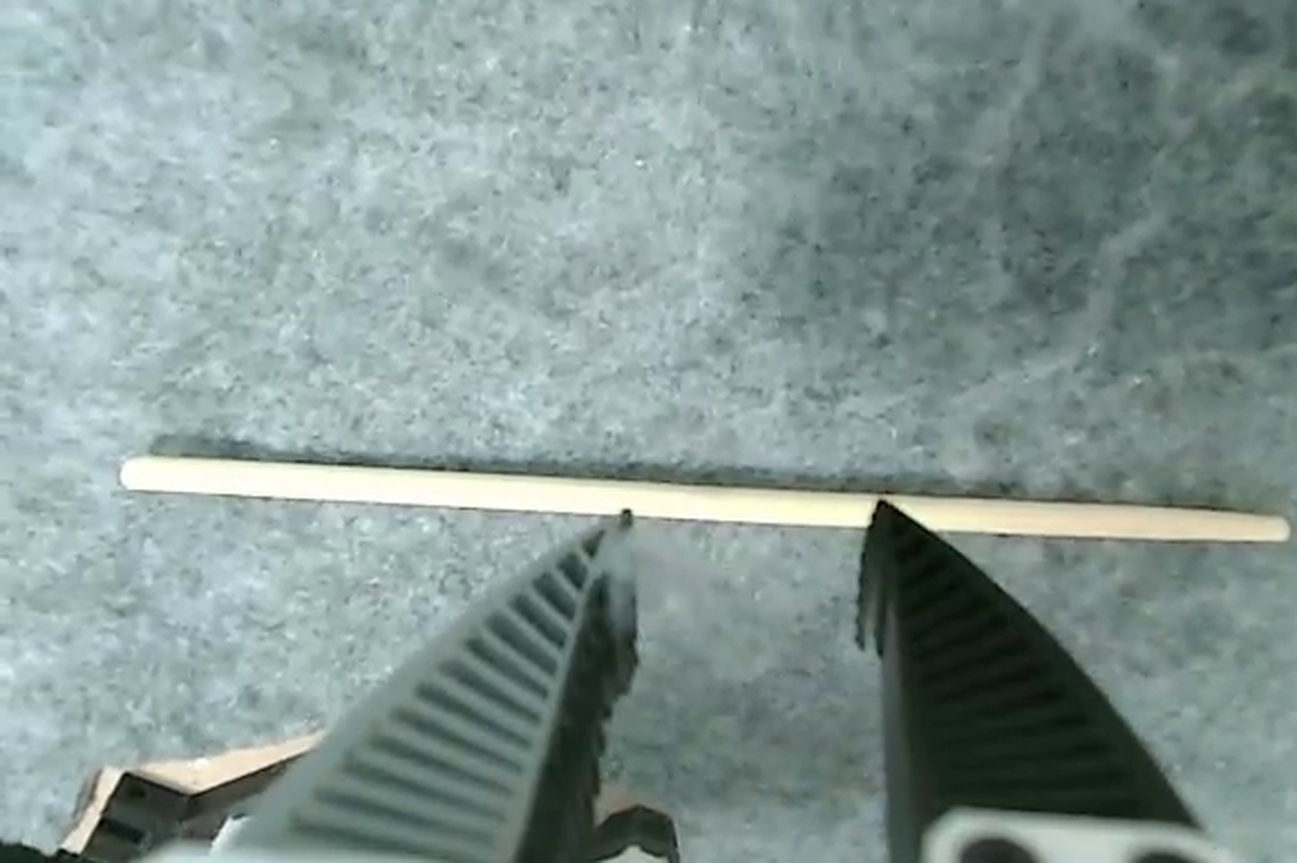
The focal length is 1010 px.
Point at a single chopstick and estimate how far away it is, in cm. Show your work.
Position in the image: (671, 495)
Endpoints: (121, 472), (1289, 532)
Size in pixels = √((1289 − 121)² + (532 − 472)²) = 1170 px
True size ≈ 20.0 cm
Distance = focal length × true size / size in pixels = 1010 × 20.0 / 1170 = 17.3 cm
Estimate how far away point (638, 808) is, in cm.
21.7
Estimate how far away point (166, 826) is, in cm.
21.9
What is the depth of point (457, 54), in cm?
13.7
